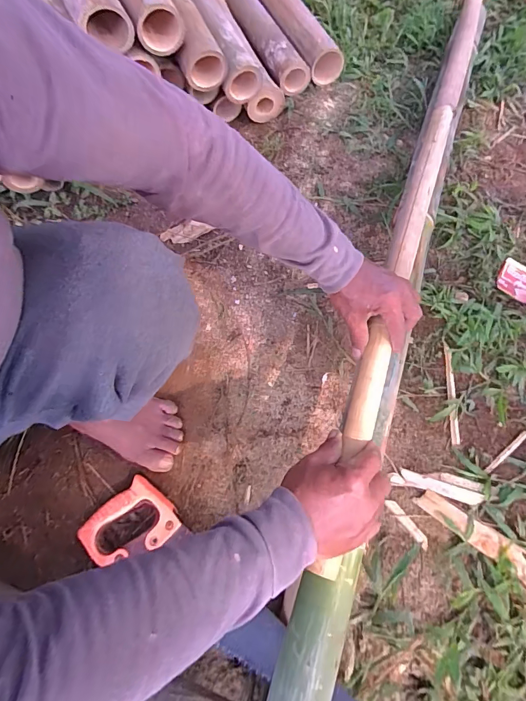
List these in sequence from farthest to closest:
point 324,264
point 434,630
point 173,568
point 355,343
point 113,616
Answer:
1. point 434,630
2. point 355,343
3. point 324,264
4. point 173,568
5. point 113,616

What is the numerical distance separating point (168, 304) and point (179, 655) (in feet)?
0.817

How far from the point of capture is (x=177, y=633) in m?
0.295

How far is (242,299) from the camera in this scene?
0.702m

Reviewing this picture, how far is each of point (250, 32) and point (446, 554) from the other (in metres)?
1.163

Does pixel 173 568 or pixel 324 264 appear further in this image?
pixel 324 264

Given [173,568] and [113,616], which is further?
[173,568]

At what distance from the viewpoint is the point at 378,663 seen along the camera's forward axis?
1.836 feet

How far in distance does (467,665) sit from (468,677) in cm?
1.1

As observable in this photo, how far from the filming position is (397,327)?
1.455 feet

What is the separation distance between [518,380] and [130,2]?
889 millimetres

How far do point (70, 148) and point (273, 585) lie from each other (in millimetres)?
364

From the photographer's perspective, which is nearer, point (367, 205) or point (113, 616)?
point (113, 616)

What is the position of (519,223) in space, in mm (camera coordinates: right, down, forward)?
(529, -267, 696)

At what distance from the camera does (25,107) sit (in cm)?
21.3

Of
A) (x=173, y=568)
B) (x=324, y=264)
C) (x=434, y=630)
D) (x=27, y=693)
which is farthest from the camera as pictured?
(x=434, y=630)

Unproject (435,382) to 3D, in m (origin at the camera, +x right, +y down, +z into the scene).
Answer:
(0.305, 0.048, 0.641)

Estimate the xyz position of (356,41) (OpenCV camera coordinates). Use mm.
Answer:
(243, -800, 851)

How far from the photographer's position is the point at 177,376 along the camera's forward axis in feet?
2.234

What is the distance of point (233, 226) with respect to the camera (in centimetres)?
39.2

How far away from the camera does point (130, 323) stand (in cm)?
28.9

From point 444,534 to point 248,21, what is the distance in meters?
1.174

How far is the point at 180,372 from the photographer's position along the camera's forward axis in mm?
682
